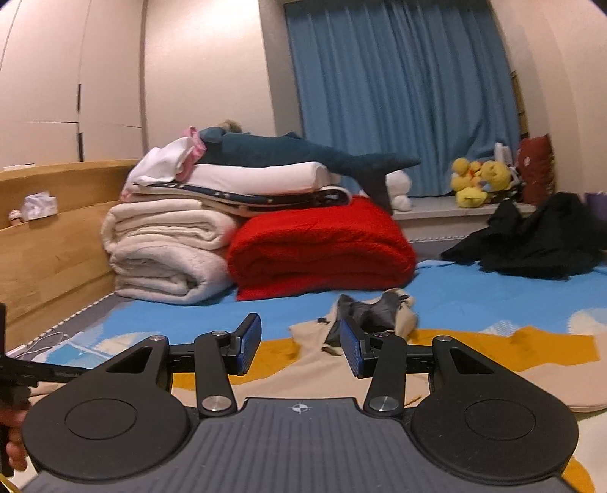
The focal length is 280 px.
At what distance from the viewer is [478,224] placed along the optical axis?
1.12 metres

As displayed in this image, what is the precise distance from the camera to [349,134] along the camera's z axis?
1.79 m

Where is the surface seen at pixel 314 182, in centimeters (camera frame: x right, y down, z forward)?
(3.9, -22.0, 84.0)

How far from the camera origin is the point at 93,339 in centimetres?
65.4

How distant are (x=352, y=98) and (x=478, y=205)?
113.9 centimetres

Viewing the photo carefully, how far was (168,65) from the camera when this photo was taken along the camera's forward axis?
124.7 centimetres

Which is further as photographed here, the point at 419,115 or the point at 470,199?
the point at 419,115

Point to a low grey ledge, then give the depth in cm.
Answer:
[428,212], 117.6 cm

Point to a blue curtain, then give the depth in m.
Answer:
[401,90], 1.622 m

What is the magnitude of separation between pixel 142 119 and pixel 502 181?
78.40 inches

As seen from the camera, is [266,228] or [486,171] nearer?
[266,228]

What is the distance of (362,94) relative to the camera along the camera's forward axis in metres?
1.69

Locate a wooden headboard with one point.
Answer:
(49, 242)

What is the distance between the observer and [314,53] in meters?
1.66

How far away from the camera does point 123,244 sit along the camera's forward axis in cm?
93.0

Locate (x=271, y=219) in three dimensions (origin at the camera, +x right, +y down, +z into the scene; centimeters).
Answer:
(-8.8, -10.6, 84.5)

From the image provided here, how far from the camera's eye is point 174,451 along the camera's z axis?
3.9 cm

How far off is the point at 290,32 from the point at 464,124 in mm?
1441

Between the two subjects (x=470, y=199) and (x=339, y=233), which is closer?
(x=339, y=233)

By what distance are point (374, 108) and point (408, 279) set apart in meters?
1.41
